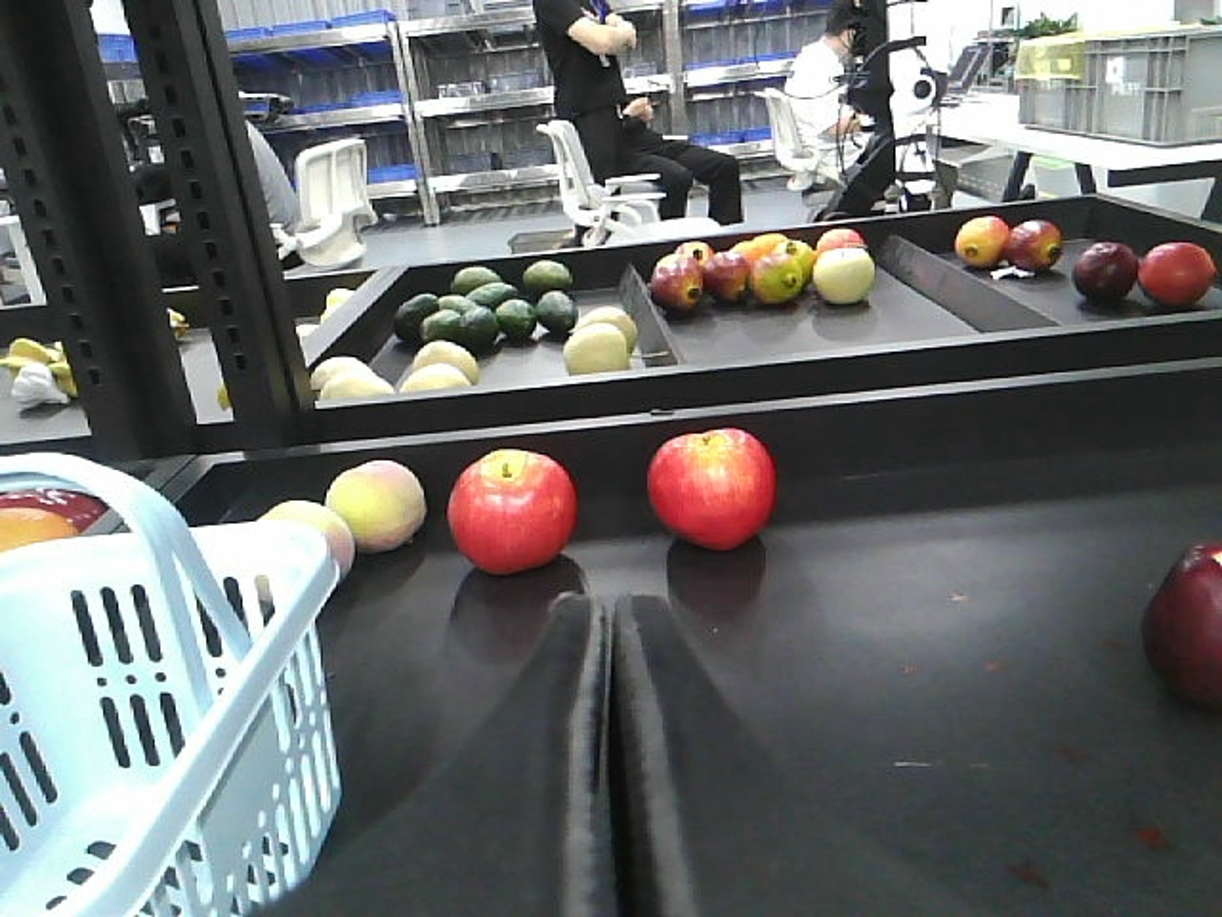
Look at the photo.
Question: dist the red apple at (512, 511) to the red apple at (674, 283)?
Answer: 737 millimeters

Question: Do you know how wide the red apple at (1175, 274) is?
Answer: 79 millimeters

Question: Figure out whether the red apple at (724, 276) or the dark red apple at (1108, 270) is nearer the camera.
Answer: the dark red apple

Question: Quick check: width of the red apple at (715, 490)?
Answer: 95 millimeters

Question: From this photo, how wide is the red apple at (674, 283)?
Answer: 78 millimeters

